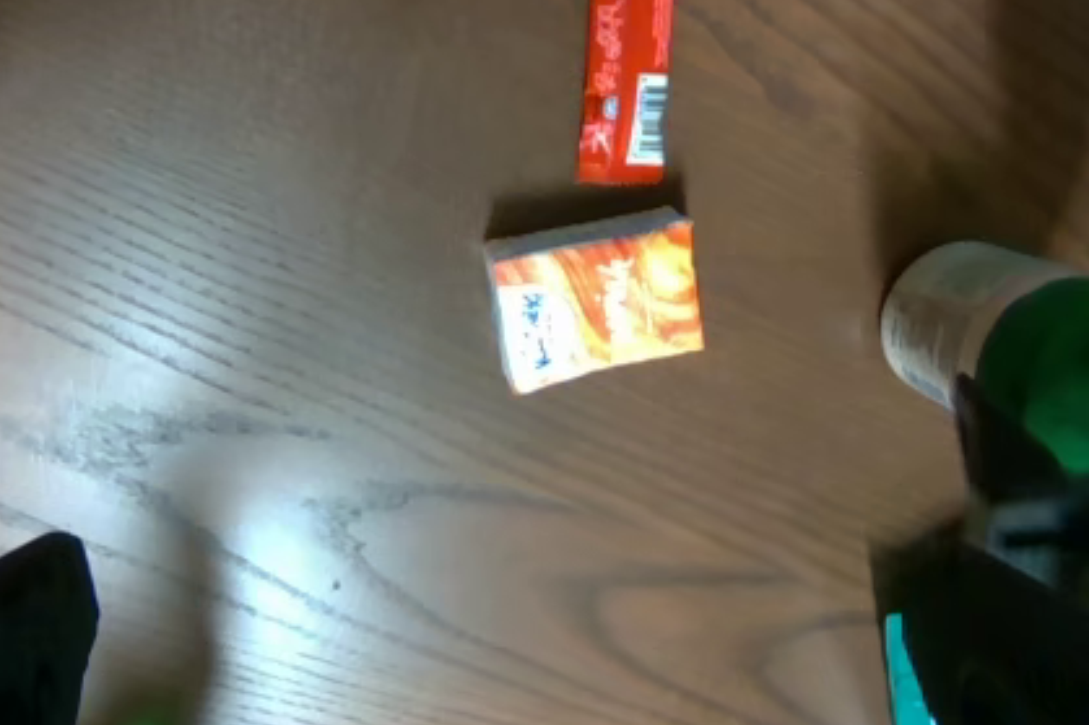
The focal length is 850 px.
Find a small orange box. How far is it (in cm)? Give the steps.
Location: (593, 281)
Edge pixels: (497, 319), (694, 282)
Apparent size = √((694 − 497)² + (319 − 282)²) = 200 px
Physical size ≈ 7.2 cm
Depth = focal length × physical size / apparent size = 850 × 7.2 / 200 = 30.6 cm
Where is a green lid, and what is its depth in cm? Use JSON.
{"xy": [1085, 365], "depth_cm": 27.7}
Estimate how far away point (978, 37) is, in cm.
32.9
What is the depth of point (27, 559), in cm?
8.8
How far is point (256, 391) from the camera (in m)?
0.317
